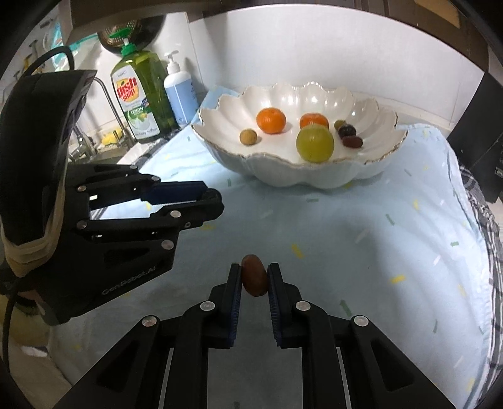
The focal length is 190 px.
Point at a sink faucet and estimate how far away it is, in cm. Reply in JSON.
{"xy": [116, 110], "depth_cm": 35.0}
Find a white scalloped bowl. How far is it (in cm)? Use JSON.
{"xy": [377, 164], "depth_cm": 14.7}
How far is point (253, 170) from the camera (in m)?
0.18
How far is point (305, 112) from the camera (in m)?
0.31
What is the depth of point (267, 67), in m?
0.31
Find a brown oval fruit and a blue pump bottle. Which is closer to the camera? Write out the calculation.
Brown oval fruit: pixel (255, 279), depth ≈ 11.7 cm
Blue pump bottle: pixel (179, 91), depth ≈ 31.7 cm
Compare the depths: 11.7 < 31.7
Closer: brown oval fruit
